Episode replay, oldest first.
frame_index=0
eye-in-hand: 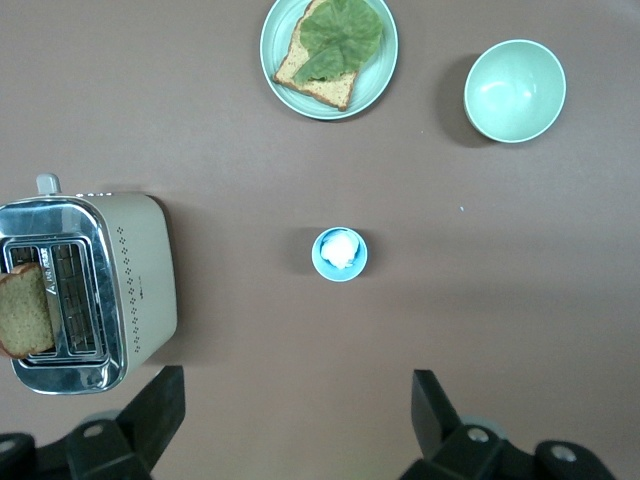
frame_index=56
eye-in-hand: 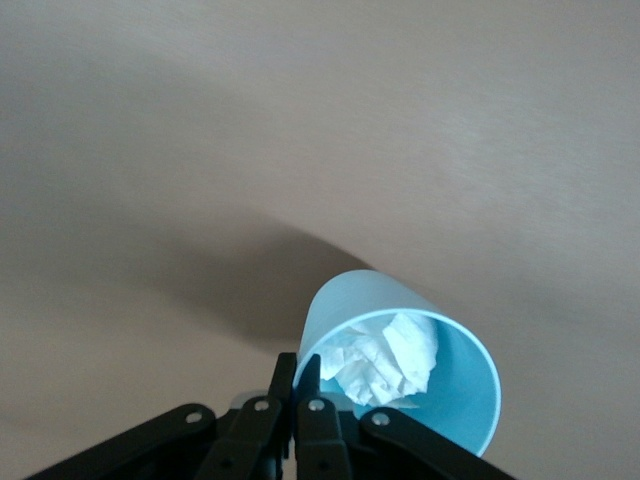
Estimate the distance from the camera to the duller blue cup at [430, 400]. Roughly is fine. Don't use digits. Eighteen centimetres.
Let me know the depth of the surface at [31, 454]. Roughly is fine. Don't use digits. Twenty-four centimetres.
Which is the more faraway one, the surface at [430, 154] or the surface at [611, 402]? The surface at [611, 402].
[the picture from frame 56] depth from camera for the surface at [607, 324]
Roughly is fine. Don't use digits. Twenty-three centimetres.
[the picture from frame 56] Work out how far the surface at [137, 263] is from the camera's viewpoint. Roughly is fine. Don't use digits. Twenty-one centimetres.
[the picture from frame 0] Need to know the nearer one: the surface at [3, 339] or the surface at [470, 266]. The surface at [3, 339].
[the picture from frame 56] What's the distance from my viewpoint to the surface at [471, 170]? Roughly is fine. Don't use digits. Twenty centimetres.
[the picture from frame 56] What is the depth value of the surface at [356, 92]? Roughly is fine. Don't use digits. Nineteen centimetres.
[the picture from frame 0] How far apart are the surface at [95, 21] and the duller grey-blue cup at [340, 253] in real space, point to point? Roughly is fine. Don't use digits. Fifty-two centimetres.
